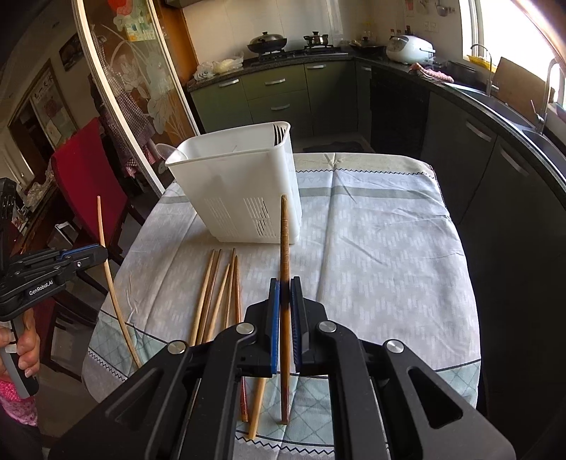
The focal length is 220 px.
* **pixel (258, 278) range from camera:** 28.8 centimetres
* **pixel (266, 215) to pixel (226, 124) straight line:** 162.2 centimetres
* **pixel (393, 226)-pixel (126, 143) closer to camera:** Pixel (393, 226)
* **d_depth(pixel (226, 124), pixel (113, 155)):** 49.3 centimetres
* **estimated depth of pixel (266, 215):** 26.6 centimetres
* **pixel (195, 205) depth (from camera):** 27.2 centimetres
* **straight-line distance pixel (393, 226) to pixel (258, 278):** 21.1 centimetres
